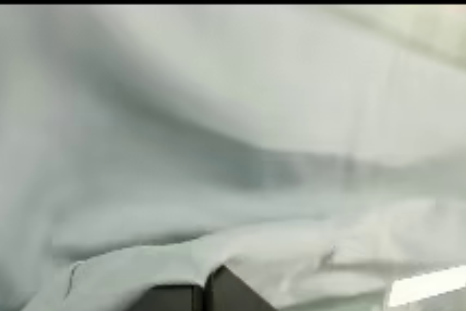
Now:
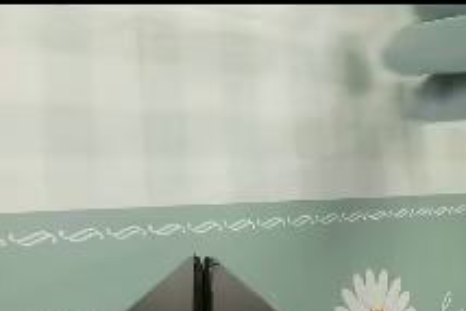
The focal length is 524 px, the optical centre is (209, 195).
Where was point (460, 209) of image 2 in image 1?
out of view
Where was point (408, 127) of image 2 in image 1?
out of view
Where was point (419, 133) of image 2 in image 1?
out of view
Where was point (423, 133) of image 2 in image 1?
out of view
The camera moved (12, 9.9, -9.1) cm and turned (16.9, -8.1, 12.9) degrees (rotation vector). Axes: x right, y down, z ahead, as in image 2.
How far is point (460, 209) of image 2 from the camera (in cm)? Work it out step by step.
In image 1: out of view, so can't triangulate
Depth by eye ≈ 60.5 cm
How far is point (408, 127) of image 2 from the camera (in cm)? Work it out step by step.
In image 1: out of view, so can't triangulate
Depth by eye ≈ 57.8 cm
